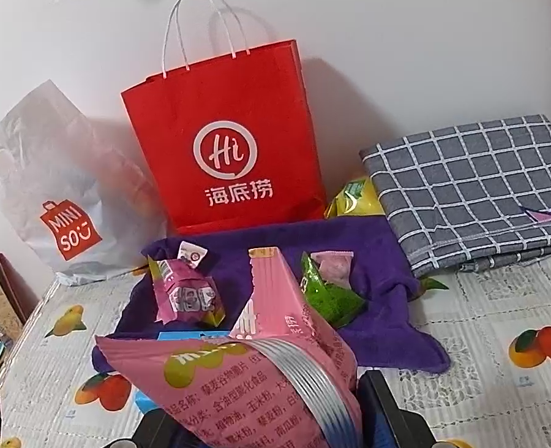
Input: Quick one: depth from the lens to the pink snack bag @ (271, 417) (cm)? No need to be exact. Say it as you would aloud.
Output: Eight centimetres.
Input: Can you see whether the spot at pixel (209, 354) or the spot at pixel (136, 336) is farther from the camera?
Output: The spot at pixel (136, 336).
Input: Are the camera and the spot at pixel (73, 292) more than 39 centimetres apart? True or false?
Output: True.
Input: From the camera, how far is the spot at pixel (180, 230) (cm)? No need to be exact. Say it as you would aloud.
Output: Fifty-six centimetres.
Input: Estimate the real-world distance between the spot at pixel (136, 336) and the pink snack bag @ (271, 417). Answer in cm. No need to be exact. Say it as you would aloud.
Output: Thirty-nine centimetres.
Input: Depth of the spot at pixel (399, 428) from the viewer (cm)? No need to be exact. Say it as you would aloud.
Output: Seven centimetres.
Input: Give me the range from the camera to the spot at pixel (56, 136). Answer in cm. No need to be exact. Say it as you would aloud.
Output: Forty-four centimetres.
